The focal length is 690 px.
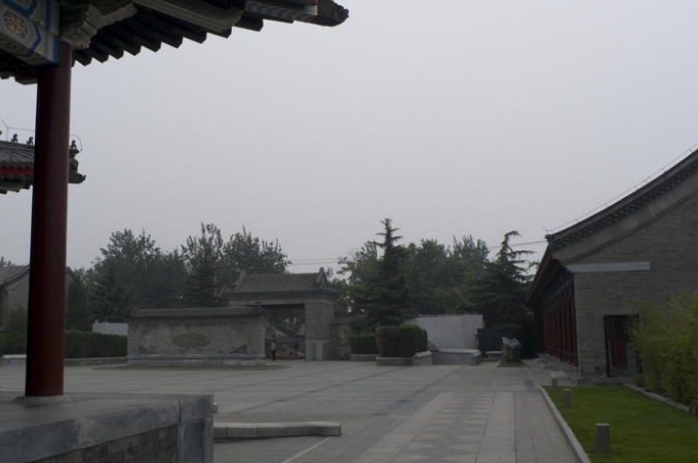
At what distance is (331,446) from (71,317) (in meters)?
38.5

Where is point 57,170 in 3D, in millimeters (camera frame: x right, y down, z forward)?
(-2694, -561, 6258)

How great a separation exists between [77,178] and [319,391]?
37.5 feet

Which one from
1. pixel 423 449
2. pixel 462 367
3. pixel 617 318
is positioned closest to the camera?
pixel 423 449

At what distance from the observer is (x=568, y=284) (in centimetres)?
2334

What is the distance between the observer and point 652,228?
2124cm

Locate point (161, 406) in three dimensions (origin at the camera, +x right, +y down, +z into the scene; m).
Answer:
(-1.58, 1.47, 5.69)

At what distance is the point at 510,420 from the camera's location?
41.3ft

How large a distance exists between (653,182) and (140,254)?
63.3m

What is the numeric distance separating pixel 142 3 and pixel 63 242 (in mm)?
2424

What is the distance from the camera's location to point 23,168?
9264 mm

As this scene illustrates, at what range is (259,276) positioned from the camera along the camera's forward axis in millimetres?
44546

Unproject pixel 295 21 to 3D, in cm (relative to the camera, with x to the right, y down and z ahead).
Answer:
(-58, -225, 746)

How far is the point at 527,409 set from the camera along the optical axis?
47.4 ft

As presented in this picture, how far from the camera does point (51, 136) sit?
6.28 m

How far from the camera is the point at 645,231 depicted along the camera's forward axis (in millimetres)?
21227

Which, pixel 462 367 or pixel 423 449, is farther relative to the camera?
pixel 462 367

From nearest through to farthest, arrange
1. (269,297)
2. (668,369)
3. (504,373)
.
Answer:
1. (668,369)
2. (504,373)
3. (269,297)

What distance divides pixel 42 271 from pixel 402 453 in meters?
5.35

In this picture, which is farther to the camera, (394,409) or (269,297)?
(269,297)

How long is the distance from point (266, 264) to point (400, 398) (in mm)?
57997

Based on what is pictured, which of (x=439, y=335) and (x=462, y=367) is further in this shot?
(x=439, y=335)

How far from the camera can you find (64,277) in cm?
618
